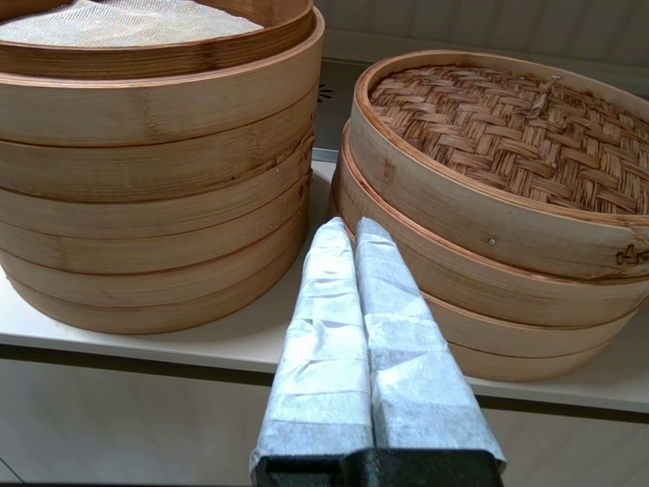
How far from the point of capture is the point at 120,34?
331 mm

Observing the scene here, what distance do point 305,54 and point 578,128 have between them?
0.199 meters

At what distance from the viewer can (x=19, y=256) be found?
0.279m

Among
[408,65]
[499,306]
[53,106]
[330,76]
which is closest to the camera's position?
[53,106]

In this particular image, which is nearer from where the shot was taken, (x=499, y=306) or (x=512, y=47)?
(x=499, y=306)

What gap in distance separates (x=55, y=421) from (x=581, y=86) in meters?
0.556

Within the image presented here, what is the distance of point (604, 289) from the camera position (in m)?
0.270

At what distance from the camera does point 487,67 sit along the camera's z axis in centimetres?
39.3

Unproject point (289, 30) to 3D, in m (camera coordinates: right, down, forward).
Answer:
(-0.021, -0.126, 0.257)

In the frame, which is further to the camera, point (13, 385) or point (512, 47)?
point (512, 47)

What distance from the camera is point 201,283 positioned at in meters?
0.306

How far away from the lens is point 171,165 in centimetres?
23.7

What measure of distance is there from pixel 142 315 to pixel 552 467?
1.235 ft

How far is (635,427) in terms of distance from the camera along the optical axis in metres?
0.347

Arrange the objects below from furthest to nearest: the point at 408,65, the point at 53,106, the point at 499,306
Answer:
the point at 408,65 > the point at 499,306 > the point at 53,106

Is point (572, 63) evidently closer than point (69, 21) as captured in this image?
No

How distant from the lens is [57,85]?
0.197 meters

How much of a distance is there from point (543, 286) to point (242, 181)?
0.196 metres

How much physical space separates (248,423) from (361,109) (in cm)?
27.7

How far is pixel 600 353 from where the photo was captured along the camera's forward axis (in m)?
0.355

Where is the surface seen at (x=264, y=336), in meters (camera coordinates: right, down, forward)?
(-0.046, 0.072, 0.335)

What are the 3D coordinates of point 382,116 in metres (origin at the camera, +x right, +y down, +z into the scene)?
(0.043, -0.093, 0.322)

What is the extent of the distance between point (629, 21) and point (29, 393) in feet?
3.082
